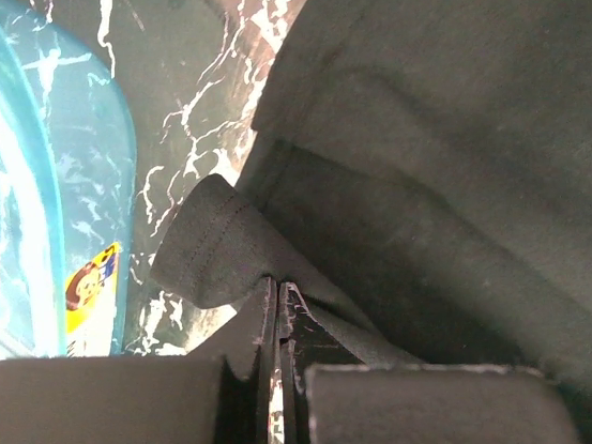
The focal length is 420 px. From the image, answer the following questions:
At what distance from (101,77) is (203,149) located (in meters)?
0.067

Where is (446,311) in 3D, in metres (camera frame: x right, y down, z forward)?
(0.072, 0.043, 0.199)

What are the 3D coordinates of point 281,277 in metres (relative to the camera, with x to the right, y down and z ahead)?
(-0.005, 0.020, 0.148)

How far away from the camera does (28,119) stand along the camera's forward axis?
14.0 cm

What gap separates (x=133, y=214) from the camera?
0.252m

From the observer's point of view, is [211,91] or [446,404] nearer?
[446,404]

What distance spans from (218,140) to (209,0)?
61 millimetres

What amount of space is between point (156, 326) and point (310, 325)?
218 mm

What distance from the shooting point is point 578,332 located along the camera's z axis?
7.05 inches

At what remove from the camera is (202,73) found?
19.5cm

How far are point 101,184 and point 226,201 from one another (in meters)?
0.128

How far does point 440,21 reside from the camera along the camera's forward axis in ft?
0.503

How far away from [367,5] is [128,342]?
0.912 feet

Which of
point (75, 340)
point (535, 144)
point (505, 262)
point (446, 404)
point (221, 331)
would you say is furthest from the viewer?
point (75, 340)

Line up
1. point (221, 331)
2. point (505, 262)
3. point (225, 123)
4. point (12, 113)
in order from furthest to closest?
point (225, 123)
point (505, 262)
point (12, 113)
point (221, 331)

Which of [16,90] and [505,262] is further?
[505,262]

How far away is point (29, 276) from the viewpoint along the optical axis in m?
0.168

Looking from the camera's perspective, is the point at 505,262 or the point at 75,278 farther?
the point at 75,278

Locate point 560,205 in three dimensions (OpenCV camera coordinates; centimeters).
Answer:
(10.3, -0.6, 16.4)

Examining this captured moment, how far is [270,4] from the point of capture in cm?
17.1

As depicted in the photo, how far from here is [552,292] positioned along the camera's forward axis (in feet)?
0.582

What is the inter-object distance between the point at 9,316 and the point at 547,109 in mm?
440

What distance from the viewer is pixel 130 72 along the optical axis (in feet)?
0.694
